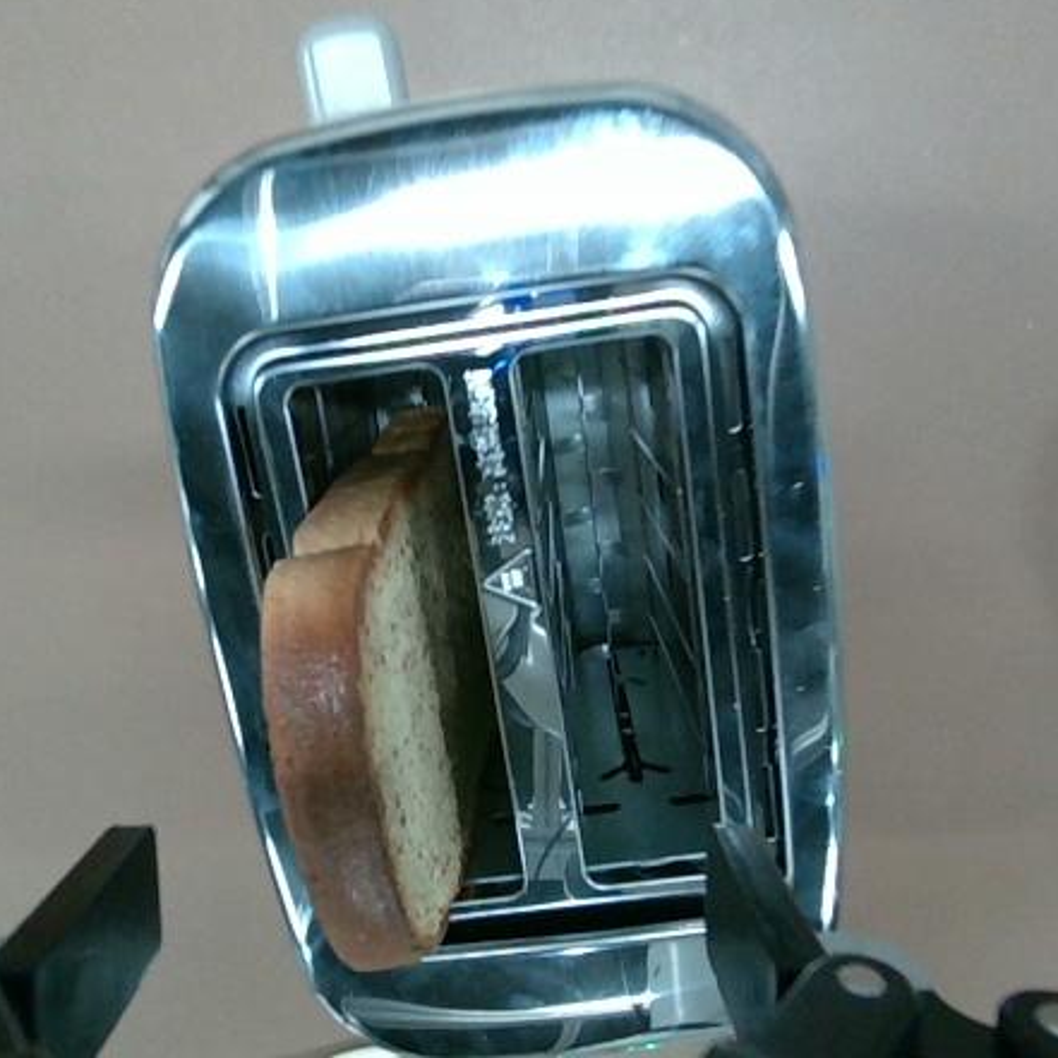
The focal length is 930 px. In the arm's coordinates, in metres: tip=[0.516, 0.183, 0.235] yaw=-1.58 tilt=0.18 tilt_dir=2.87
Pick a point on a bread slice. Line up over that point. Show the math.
Bread slice: at (377, 684)
Going straight down, the gripper lands at: (478, 599)
Gap right in the picture ≈ -0.015 m
Gap up in the picture ≈ 0.016 m (measured parallel to the ground, though from here the point appears below the landing spot)
Picture right, in the arm's axes = (cos(yaw), sin(yaw)) = (cos(-1.58), sin(-1.58)) = (-0.009, -1.000)
Picture up, in the arm's axes = (-sin(yaw), cos(yaw)) = (1.000, -0.009)
Move = gap right × picture right + gap up × picture up = -0.015 × (-0.009, -1.000) + 0.016 × (1.000, -0.009) = (0.016, 0.015) m
Target = tip + move = (0.516, 0.183) + (0.016, 0.015) = (0.532, 0.198) m
Length of the move = √(0.016² + 0.015²) = 0.022 m
Lined up before the move (within 0.02 m)? 0.022 ≥ 0.02, so no
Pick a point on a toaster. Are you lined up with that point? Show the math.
Toaster: at (560, 267)
Going straight down, the gripper lands at: (478, 599)
Gap right in the picture ≈ 0.023 m
Gap up in the picture ≈ 0.096 m
Picture right, in the arm's axes = (cos(yaw), sin(yaw)) = (cos(-1.58), sin(-1.58)) = (-0.009, -1.000)
Picture up, in the arm's axes = (-sin(yaw), cos(yaw)) = (1.000, -0.009)
Move = gap right × picture right + gap up × picture up = 0.023 × (-0.009, -1.000) + 0.096 × (1.000, -0.009) = (0.096, -0.024) m
Target = tip + move = (0.516, 0.183) + (0.096, -0.024) = (0.612, 0.159) m
Length of the move = √(0.096² + (-0.024)²) = 0.099 m
Lined up (within 0.02 m)? 0.099 ≥ 0.02, so no
